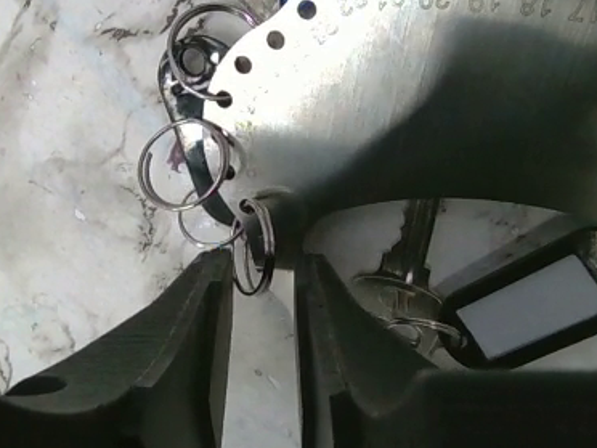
Using depth, how far is pixel [60, 187] from pixel [551, 40]?
Answer: They're about 0.132 metres apart.
Report the point-to-point distance between pixel [162, 437] and pixel [206, 238].
Answer: 0.090 metres or so.
Who's farther from the camera here, pixel [162, 437] or pixel [143, 276]?
Answer: My answer is pixel [143, 276].
How far off is pixel [60, 187] from whoever took this picture?
Answer: Depth: 0.177 metres.
